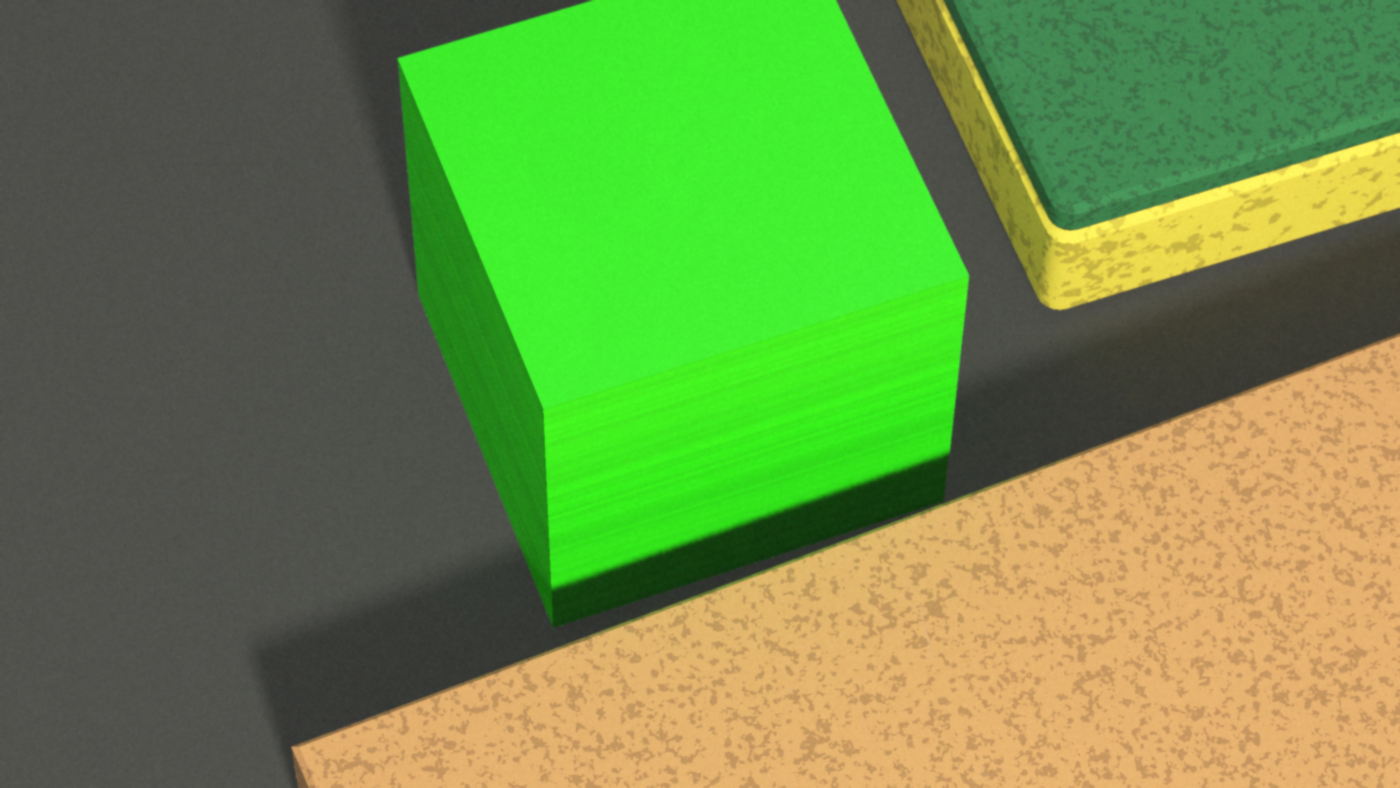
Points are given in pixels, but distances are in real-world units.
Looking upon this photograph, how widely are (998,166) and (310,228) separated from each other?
0.315 feet

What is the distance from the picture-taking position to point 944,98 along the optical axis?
618 millimetres

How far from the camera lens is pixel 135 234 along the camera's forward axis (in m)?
0.608

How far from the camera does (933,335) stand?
0.548 m

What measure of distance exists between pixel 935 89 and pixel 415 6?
7.6cm

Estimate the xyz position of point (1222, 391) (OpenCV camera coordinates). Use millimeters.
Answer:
(71, 0, 596)

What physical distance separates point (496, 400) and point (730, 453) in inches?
1.26

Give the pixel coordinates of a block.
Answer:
(681, 287)

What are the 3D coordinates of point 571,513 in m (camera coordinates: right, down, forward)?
(-0.016, 0.015, 0.553)

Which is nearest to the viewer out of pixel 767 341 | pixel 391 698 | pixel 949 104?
pixel 767 341

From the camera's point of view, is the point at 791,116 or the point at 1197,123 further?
the point at 1197,123

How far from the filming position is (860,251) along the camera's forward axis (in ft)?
1.775

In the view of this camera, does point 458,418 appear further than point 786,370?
Yes

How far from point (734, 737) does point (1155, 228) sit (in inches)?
3.92

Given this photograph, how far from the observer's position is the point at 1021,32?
0.595m

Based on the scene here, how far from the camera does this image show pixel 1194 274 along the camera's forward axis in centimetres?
60.6

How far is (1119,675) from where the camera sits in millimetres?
547

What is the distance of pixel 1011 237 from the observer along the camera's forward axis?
60.6 centimetres
